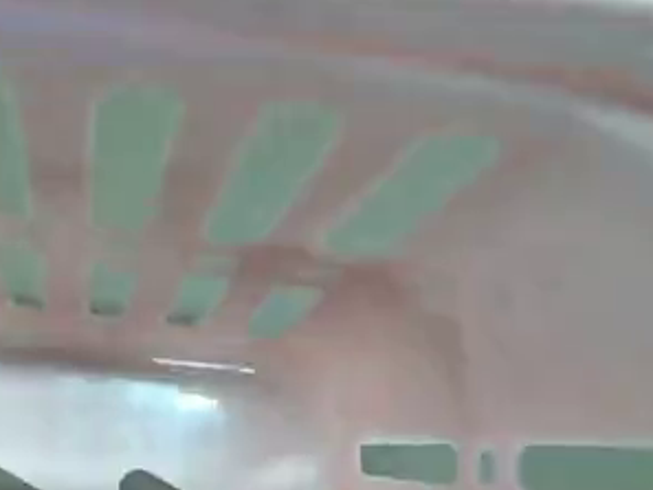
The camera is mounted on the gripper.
Find out if the spot at pixel (601, 480) is farther than 2 in from the camera
Reply YES or NO.
YES
Now find how far the spot at pixel (579, 176) is from the spot at pixel (45, 258). Round it.
Roughly 3 in
Distance from the spot at pixel (170, 365) to the spot at pixel (601, 480)? Round it.
Roughly 4 in
Along the viewing direction, how far away is the spot at pixel (443, 458)? Round it.
Roughly 6 in
What's the camera depth reading for the spot at pixel (170, 365)? Round it.
Roughly 8 in
